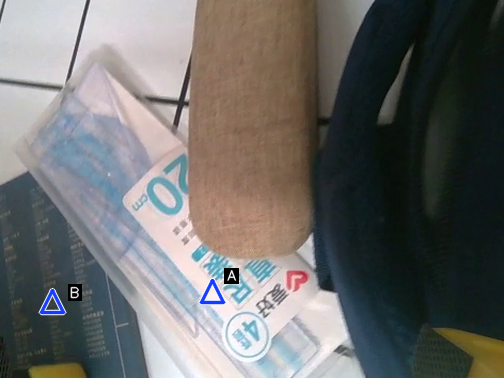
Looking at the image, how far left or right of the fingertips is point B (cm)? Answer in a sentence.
The lateral offset of point B from the gripper fingertips is 9.5 cm to the left.
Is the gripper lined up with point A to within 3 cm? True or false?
false
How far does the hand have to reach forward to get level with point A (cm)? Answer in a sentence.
The forward offset of point A from the gripper's fingertips along the gripper's axis is 10.5 cm.
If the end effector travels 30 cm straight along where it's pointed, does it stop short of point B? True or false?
false
